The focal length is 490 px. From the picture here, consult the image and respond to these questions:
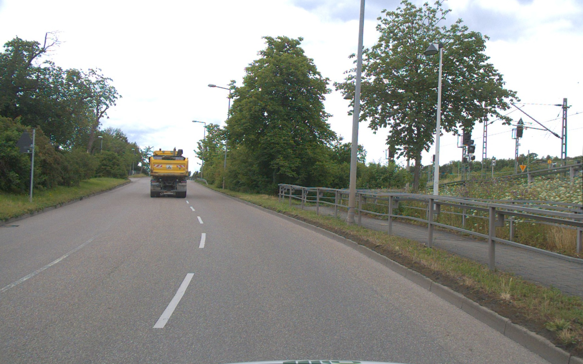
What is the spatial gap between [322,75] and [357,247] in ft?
91.1

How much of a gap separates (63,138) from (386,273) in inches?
1277

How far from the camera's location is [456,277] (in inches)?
272

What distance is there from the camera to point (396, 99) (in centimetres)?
2143

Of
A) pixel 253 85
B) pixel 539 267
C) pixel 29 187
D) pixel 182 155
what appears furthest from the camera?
pixel 182 155

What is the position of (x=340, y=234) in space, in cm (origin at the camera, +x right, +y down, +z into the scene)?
(115, 138, 1270)

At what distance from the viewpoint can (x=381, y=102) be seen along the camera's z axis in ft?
69.1

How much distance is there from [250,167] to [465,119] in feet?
69.3

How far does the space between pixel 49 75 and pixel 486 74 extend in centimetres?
3056

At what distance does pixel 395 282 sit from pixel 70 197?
78.7ft

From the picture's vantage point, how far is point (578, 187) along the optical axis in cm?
1387

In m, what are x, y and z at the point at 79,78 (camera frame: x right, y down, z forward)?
(-15.85, -7.05, 35.86)

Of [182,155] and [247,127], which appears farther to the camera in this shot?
[182,155]

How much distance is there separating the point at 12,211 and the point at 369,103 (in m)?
15.8

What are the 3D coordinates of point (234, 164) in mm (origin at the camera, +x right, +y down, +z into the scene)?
(-5496, -1206, 43783)

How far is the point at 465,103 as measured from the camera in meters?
20.9

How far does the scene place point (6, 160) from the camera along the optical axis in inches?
847

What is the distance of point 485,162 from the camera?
4699 centimetres

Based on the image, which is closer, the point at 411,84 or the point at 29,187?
the point at 411,84

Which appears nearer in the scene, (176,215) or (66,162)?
(176,215)

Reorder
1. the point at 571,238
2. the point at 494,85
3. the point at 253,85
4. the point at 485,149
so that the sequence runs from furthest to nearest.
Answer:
the point at 485,149
the point at 253,85
the point at 494,85
the point at 571,238

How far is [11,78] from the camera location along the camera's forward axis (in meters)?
30.4

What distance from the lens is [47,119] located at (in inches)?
1378
